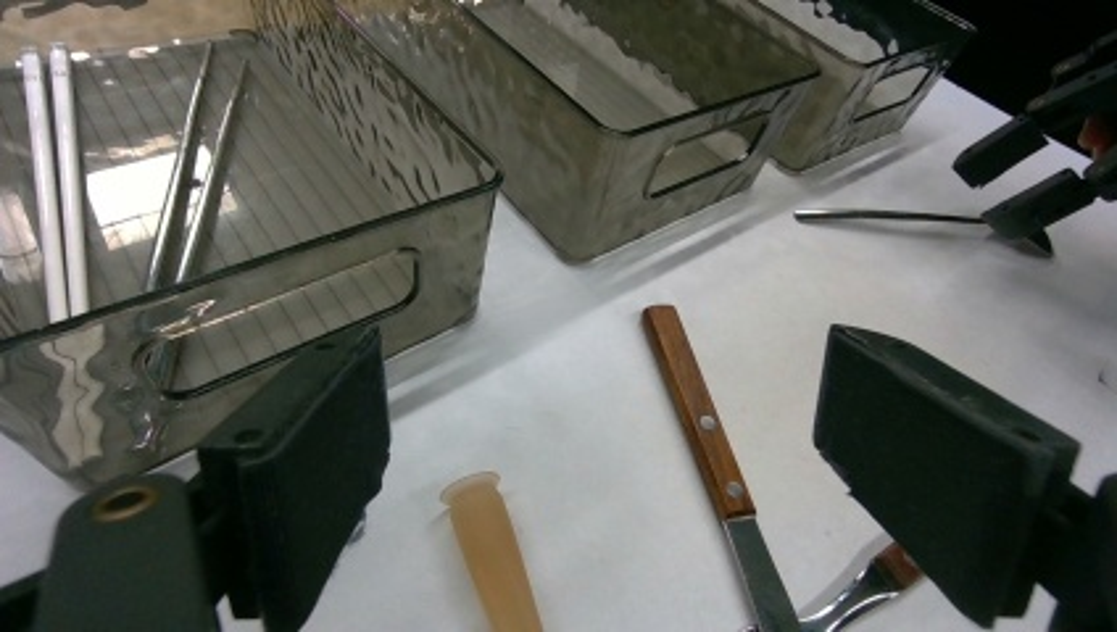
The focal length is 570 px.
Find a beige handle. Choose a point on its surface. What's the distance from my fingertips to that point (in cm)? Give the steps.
Where the fingertips would meet: pixel (607, 354), depth ≈ 11.4 cm
Beige handle: pixel (478, 512), depth ≈ 18.3 cm
Forward = object depth - fingertip depth = 18.3 - 11.4 = 6.9 cm
Right of the fingertips ≈ -3.5 cm
Down from the fingertips ≈ 5.5 cm
Total distance = √(forward² + right² + down²) = √(6.9² + (-3.5)² + 5.5²) = 9.5 cm
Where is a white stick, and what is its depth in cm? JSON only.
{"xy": [30, 59], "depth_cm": 29.2}
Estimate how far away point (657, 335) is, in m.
0.251
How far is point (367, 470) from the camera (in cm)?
8.8
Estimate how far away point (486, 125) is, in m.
0.285
